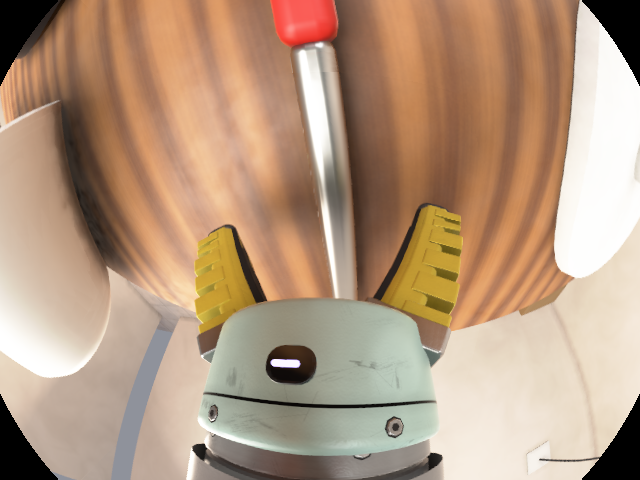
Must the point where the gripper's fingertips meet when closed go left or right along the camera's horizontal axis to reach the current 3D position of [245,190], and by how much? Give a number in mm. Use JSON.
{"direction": "left", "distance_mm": 54}

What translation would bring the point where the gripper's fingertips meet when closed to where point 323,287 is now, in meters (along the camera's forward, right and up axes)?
(0.079, 0.000, -0.045)

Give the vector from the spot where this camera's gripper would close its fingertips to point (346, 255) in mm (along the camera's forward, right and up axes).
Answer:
(23, 14, -11)

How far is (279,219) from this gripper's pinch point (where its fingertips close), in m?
0.048

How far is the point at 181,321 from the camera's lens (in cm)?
185.4

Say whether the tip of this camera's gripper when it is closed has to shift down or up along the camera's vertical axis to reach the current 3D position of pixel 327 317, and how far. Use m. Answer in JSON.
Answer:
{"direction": "down", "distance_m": 0.017}

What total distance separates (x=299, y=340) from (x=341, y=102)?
98mm

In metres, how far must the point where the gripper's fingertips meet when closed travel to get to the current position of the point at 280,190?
0.047

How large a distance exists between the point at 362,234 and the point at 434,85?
11.3cm

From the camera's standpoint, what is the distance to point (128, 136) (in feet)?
0.347

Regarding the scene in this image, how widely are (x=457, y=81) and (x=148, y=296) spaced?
8.753 ft

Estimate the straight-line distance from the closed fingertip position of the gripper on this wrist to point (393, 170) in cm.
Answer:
6.0

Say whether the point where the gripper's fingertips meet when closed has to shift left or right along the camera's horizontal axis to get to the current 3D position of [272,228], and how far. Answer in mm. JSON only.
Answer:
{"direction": "left", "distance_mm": 39}

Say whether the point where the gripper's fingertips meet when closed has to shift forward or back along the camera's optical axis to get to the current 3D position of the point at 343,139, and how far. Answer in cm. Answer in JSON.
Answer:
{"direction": "back", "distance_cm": 2.2}

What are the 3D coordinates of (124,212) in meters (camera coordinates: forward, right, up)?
(0.153, -0.200, 0.028)

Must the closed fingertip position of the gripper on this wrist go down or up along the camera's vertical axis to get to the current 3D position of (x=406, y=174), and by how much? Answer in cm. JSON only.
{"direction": "up", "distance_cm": 4.1}

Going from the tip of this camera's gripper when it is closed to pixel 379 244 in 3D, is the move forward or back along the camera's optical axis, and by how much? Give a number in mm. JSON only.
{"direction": "forward", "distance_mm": 43}

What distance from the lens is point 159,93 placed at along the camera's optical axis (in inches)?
3.53

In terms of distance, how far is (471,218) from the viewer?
0.139m

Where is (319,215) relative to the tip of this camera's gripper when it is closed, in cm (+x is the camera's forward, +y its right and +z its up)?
(0.8, -0.4, 1.4)
